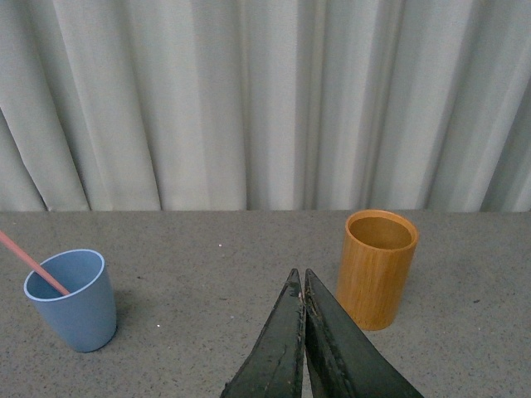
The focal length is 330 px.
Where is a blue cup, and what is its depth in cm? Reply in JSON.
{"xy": [81, 315], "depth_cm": 34.4}
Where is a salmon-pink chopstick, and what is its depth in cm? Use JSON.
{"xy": [4, 238], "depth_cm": 33.0}
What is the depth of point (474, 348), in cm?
38.6
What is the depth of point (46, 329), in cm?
41.3
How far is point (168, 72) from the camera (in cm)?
53.1
